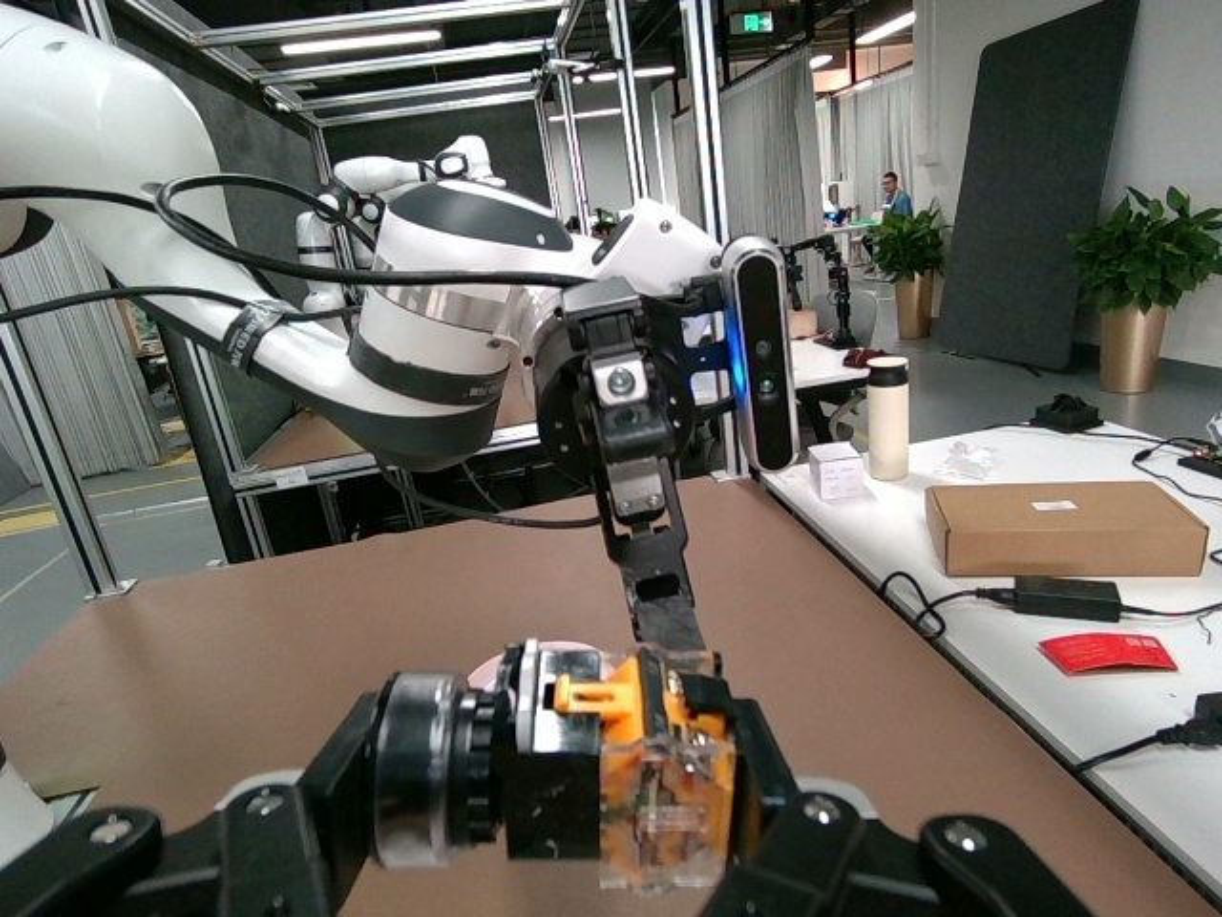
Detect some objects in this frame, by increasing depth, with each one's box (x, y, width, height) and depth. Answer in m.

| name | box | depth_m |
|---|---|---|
| red packet | [1039, 632, 139, 42] | 0.778 |
| black power adapter | [1014, 575, 109, 48] | 0.859 |
| brown cardboard box | [926, 481, 283, 96] | 0.912 |
| small white box | [808, 443, 57, 58] | 1.269 |
| beige bottle | [867, 355, 42, 126] | 1.278 |
| dark gray panel | [158, 323, 96, 241] | 1.896 |

